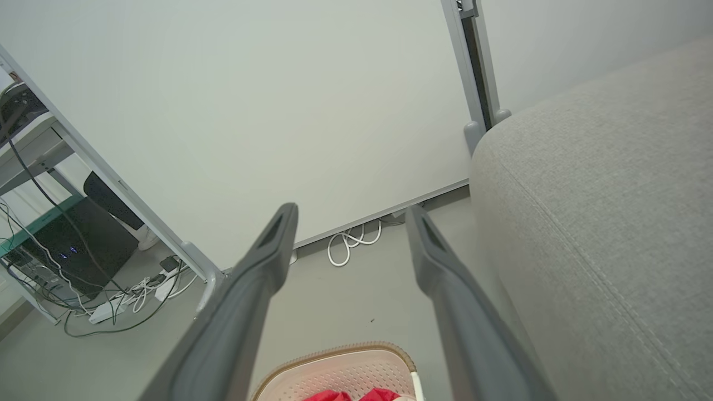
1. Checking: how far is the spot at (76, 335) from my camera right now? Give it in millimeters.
1257 millimeters.
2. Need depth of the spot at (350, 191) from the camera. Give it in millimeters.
807 millimeters.
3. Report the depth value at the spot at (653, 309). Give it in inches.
6.5 inches.
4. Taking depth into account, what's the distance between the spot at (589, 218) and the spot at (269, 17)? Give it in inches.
25.7 inches.
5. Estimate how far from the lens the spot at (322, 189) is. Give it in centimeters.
80.2 centimeters.
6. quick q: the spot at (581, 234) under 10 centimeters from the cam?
No.
